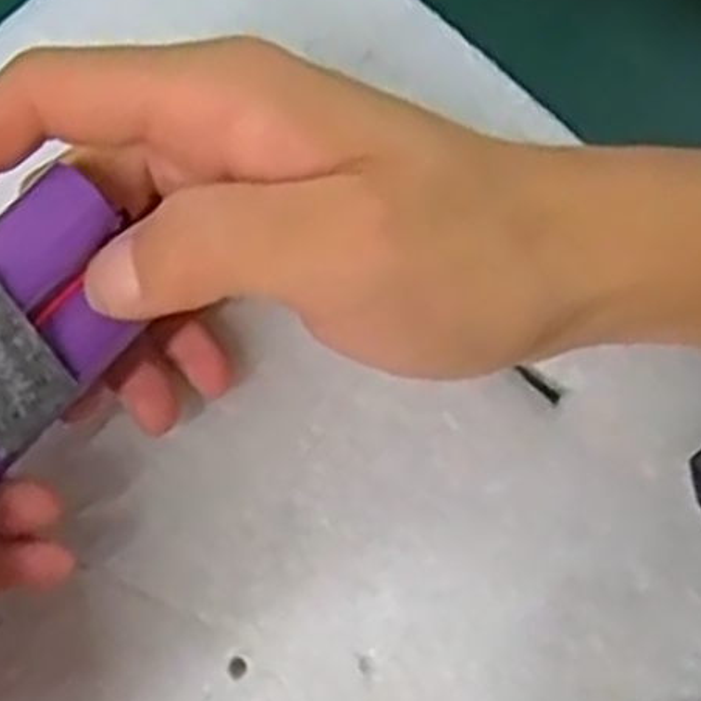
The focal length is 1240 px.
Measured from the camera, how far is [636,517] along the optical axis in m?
0.29

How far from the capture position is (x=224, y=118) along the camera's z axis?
22.4cm

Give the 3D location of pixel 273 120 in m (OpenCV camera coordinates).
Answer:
(-0.014, -0.041, 0.224)

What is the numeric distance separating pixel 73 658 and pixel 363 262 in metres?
0.11

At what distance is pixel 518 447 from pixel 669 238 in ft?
0.20

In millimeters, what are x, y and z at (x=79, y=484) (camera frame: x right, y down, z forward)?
(-60, 30, 271)

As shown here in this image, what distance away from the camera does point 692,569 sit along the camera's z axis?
283mm

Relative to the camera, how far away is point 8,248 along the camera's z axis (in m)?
0.22

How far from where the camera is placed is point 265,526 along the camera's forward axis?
0.27 meters

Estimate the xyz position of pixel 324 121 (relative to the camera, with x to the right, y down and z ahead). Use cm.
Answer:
(-0.5, -4.1, 22.7)

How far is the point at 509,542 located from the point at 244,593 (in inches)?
2.37

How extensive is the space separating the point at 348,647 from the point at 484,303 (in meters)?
0.09

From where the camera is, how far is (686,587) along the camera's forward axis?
0.28 metres

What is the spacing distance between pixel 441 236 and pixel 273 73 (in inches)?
1.69

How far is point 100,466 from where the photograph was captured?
273 mm

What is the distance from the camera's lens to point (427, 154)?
23.0 cm

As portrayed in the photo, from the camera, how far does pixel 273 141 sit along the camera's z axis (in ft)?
0.73
